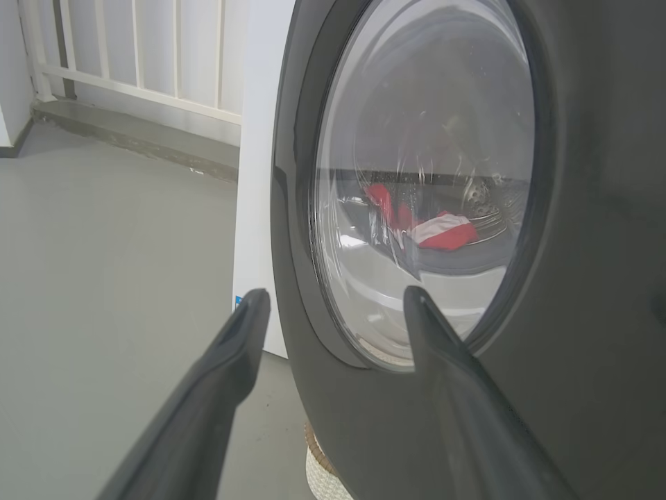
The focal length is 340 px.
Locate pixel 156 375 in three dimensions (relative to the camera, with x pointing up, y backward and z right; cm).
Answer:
(-20.8, -54.5, -29.2)

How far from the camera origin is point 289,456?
51.0cm

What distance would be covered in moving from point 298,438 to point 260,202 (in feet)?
1.259

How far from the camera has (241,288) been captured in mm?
580

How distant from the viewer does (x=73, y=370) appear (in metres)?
0.510

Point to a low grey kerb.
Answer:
[134,135]

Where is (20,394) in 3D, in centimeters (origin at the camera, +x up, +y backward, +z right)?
(-20.7, -45.8, -45.0)

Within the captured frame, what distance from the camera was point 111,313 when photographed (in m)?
0.617

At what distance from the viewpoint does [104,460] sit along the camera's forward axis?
422 mm

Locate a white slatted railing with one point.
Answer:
(177,57)

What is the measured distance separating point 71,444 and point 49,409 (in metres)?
0.068

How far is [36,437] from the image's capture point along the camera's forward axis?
420 mm

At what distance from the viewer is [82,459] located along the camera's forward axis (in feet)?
1.373

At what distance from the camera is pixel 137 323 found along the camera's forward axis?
0.616 m
